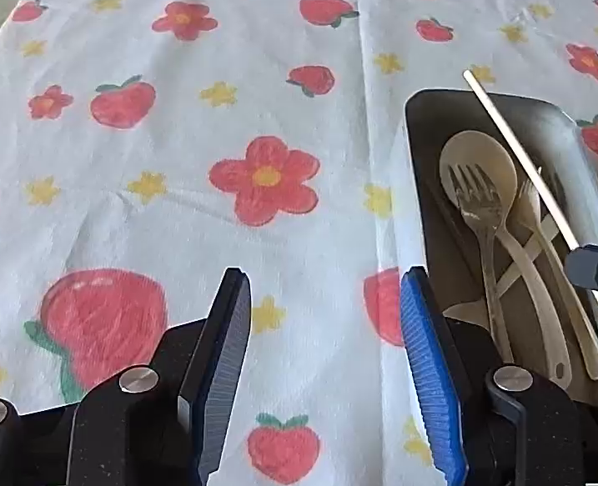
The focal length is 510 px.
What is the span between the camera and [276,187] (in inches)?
12.72

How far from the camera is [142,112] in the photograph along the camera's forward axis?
1.134 feet

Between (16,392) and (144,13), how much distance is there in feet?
1.082

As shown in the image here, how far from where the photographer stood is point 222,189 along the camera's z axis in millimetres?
319

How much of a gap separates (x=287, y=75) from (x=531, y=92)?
20.6 centimetres

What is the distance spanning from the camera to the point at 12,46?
37.7 centimetres

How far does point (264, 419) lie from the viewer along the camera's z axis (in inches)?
9.84

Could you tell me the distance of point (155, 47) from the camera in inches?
15.05

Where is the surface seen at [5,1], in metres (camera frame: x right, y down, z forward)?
(-0.302, -0.227, 0.412)

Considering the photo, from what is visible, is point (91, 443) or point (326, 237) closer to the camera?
point (91, 443)

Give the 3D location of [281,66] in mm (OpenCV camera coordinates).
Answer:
(-14, -136, 380)

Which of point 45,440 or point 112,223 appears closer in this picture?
point 45,440

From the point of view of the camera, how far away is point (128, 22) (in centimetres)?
40.0

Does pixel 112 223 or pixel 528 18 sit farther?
pixel 528 18

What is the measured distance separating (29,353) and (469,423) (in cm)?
25.4

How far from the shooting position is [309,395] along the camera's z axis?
0.258m

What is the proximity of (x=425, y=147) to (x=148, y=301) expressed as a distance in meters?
0.198
